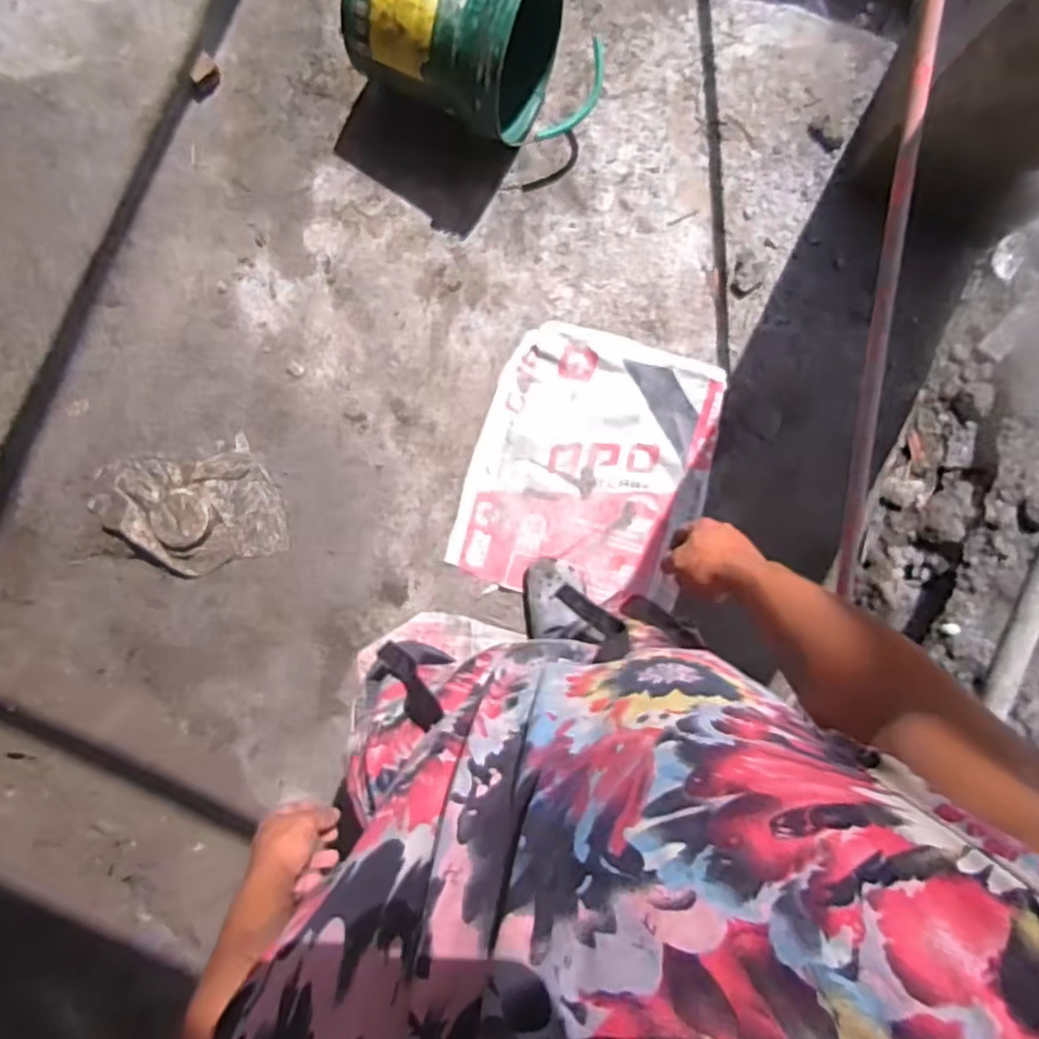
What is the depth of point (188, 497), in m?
1.287
